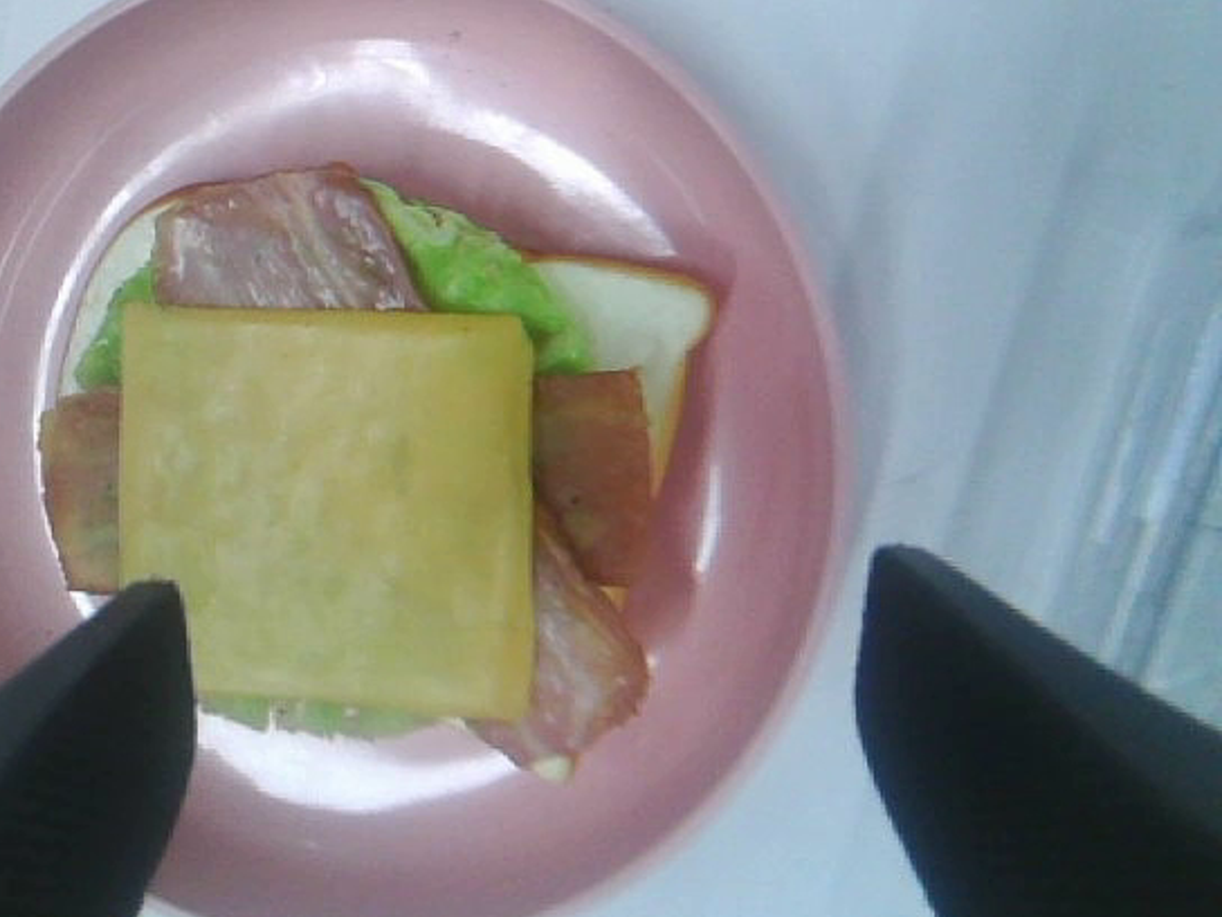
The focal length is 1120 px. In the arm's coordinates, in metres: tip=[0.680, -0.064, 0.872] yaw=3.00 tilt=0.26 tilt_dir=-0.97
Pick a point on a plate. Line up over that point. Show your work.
Plate: pixel (461, 79)
Spot straight below the gripper: (582, 430)
Gap right in the picture ≈ -0.030 m
Gap up in the picture ≈ 0.067 m
Picture right, in the arm's axes = (cos(yaw), sin(yaw)) = (cos(3.00), sin(3.00)) = (-0.990, 0.141)
Picture up, in the arm's axes = (-sin(yaw), cos(yaw)) = (-0.141, -0.990)
Move = gap right * picture right + gap up * picture up = -0.030 * (-0.990, 0.141) + 0.067 * (-0.141, -0.990) = (0.020, -0.071) m
Target = tip + move = (0.680, -0.064) + (0.020, -0.071) = (0.700, -0.135) m
Distance to move = sqrt(0.020^2 + (-0.071)^2) = 0.074 m
Lined up already (within 0.02 m)? 0.074 >= 0.02, so no
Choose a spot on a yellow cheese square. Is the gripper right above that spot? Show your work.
Yellow cheese square: pixel (326, 484)
Spot straight below the gripper: (582, 430)
Gap right in the picture ≈ -0.049 m
Gap up in the picture ≈ -0.011 m
Picture right, in the arm's axes = (cos(yaw), sin(yaw)) = (cos(3.00), sin(3.00)) = (-0.990, 0.141)
Picture up, in the arm's axes = (-sin(yaw), cos(yaw)) = (-0.141, -0.990)
Move = gap right * picture right + gap up * picture up = -0.049 * (-0.990, 0.141) + (-0.011) * (-0.141, -0.990) = (0.050, 0.004) m
Target = tip + move = (0.680, -0.064) + (0.050, 0.004) = (0.730, -0.060) m
Distance to move = sqrt(0.050^2 + 0.004^2) = 0.050 m
Lined up (within 0.02 m)? 0.050 >= 0.02, so no
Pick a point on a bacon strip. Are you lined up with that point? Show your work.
Bacon strip: pixel (281, 237)
Spot straight below the gripper: (582, 430)
Gap right in the picture ≈ -0.061 m
Gap up in the picture ≈ 0.036 m
Picture right, in the arm's axes = (cos(yaw), sin(yaw)) = (cos(3.00), sin(3.00)) = (-0.990, 0.141)
Picture up, in the arm's axes = (-sin(yaw), cos(yaw)) = (-0.141, -0.990)
Move = gap right * picture right + gap up * picture up = -0.061 * (-0.990, 0.141) + 0.036 * (-0.141, -0.990) = (0.055, -0.044) m
Target = tip + move = (0.680, -0.064) + (0.055, -0.044) = (0.735, -0.108) m
Distance to move = sqrt(0.055^2 + (-0.044)^2) = 0.070 m
Lined up (within 0.02 m)? 0.070 >= 0.02, so no
